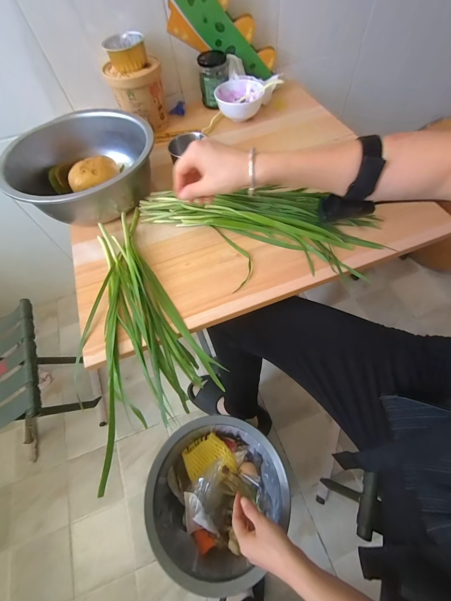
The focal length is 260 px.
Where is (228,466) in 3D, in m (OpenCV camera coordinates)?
(0.008, 0.385, 0.593)

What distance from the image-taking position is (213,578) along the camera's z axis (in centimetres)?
44.5

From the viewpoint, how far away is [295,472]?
72.1 cm

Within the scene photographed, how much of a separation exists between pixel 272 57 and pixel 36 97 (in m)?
0.55

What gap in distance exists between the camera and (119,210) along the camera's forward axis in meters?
0.46

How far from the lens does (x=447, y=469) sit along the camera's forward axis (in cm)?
32.3

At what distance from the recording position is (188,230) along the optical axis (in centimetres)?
44.8

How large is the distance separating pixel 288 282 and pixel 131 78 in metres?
0.51

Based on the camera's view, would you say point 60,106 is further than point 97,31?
Yes

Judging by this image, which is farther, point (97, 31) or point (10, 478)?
point (10, 478)

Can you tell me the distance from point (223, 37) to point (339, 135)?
1.101 feet

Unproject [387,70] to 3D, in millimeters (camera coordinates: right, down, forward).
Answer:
(813, -1142, 1300)

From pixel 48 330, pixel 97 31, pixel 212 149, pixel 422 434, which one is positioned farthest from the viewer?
pixel 48 330

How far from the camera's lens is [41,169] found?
1.641ft

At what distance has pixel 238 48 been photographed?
60.8cm

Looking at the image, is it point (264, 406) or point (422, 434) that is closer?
point (422, 434)

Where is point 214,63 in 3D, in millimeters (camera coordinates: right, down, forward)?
(-23, -517, 580)

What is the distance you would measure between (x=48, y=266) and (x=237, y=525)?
1.00 metres

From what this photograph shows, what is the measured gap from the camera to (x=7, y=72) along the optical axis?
559 mm

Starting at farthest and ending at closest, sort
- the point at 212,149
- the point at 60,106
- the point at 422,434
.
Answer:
the point at 60,106
the point at 422,434
the point at 212,149

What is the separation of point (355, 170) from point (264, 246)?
164 millimetres

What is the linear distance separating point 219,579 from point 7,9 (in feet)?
3.57

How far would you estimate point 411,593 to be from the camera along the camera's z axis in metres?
0.29
